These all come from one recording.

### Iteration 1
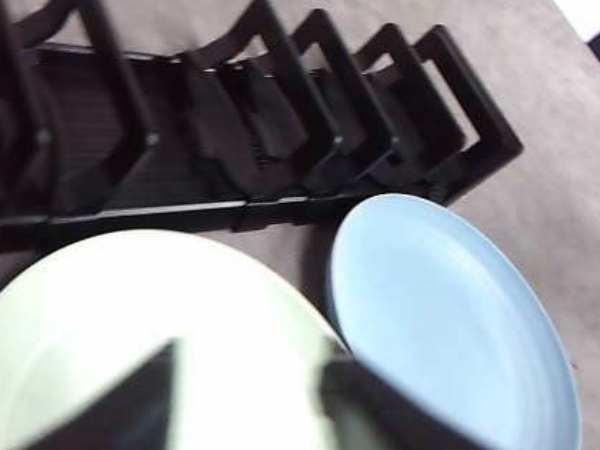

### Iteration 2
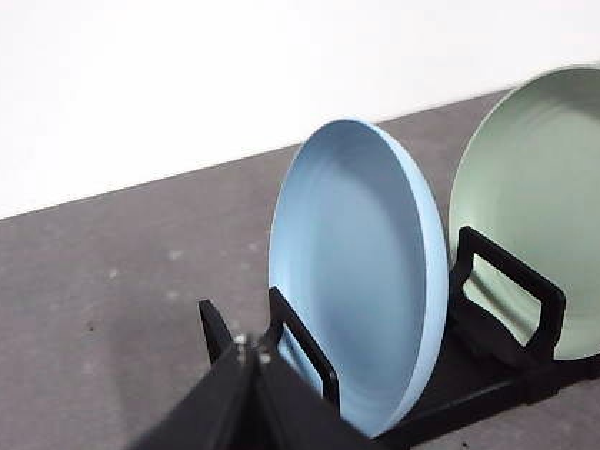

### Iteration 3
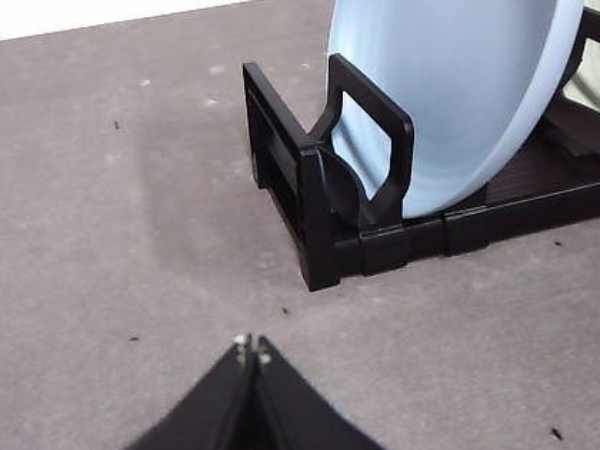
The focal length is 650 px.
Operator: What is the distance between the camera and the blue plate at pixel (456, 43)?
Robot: 33.2 centimeters.
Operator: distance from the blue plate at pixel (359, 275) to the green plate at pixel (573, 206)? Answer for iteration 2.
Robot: 16.6 centimeters.
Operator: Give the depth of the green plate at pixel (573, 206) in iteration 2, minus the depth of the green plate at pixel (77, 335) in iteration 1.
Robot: 19.5 centimeters.
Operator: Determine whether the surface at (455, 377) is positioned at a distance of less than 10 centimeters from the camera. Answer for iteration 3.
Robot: No.
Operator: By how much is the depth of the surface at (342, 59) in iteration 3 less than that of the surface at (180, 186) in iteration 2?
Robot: 41.3 centimeters.
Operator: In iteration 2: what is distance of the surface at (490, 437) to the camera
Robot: 42.2 centimeters.
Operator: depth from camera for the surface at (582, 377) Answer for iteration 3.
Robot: 27.0 centimeters.
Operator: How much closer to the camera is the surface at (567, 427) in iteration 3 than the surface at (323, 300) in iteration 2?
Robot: 21.2 centimeters.
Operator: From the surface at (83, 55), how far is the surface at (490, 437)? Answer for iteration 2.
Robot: 57.6 centimeters.
